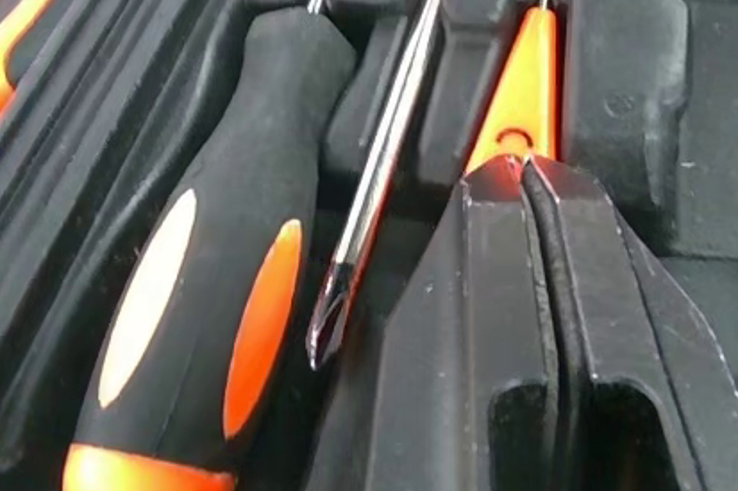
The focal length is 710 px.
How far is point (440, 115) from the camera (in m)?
0.117
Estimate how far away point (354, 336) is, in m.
0.103
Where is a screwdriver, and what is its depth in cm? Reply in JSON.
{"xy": [186, 365], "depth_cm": 9.3}
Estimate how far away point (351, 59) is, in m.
0.126
